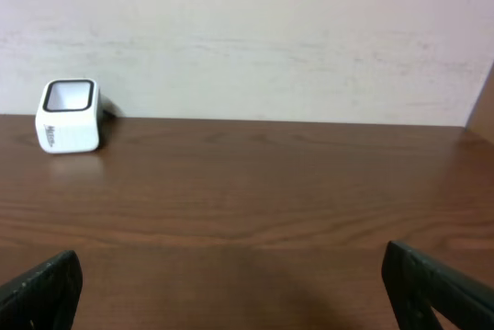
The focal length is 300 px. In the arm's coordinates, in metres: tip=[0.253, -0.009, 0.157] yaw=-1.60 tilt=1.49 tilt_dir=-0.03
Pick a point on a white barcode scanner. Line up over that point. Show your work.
White barcode scanner: pixel (69, 113)
Where the gripper would land: below the image
Error right in the image ≈ -0.241 m
Error up in the image ≈ 0.362 m
Image right, in the arm's axes = (cos(yaw), sin(yaw)) = (cos(-1.60), sin(-1.60)) = (-0.029, -1.000)
Image up, in the arm's axes = (-sin(yaw), cos(yaw)) = (1.000, -0.029)
Move = error right * image right + error up * image up = -0.241 * (-0.029, -1.000) + 0.362 * (1.000, -0.029) = (0.369, 0.231) m
Goal = tip + move = (0.253, -0.009) + (0.369, 0.231) = (0.622, 0.222) m
Distance to move = sqrt(0.369^2 + 0.231^2) = 0.435 m
Lined up before moving (within 0.02 m)? 0.435 >= 0.02, so no
